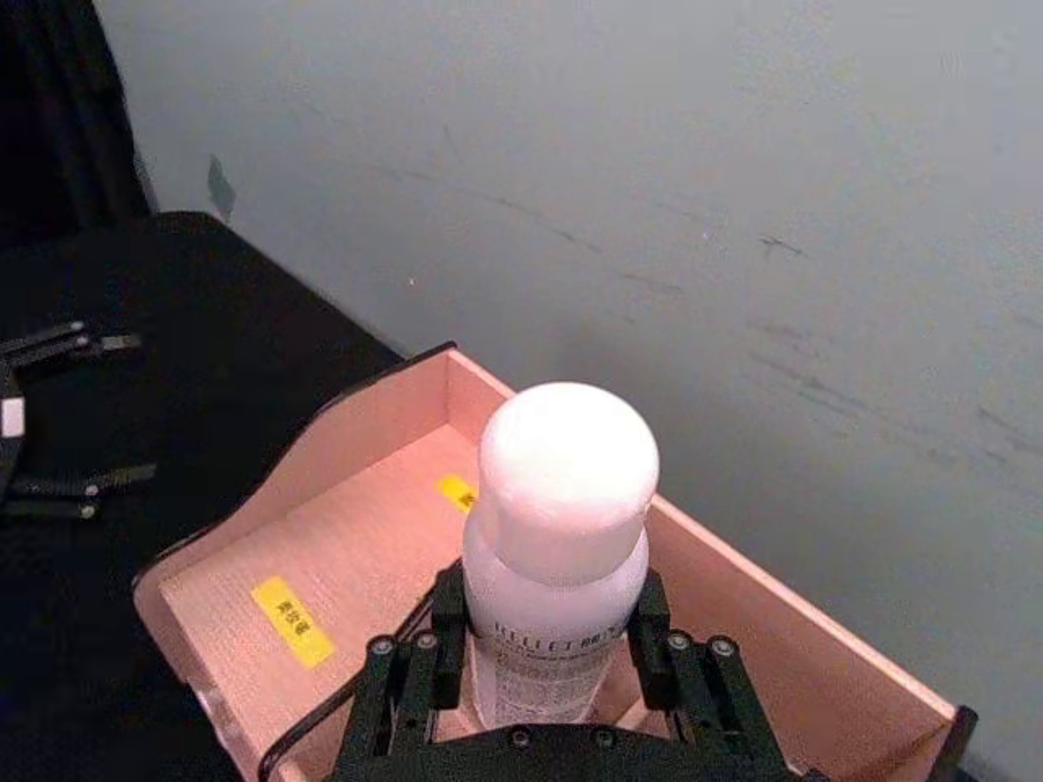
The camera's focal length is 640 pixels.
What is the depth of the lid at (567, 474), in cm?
12.7
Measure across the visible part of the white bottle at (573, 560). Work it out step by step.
Physical span ≈ 4.0 cm
Edges: (462, 547), (645, 569)
Apparent span = √((645 − 462)² + (569 − 547)²) = 184 px
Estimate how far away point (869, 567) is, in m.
0.333
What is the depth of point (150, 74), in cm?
71.1
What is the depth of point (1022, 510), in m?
0.267
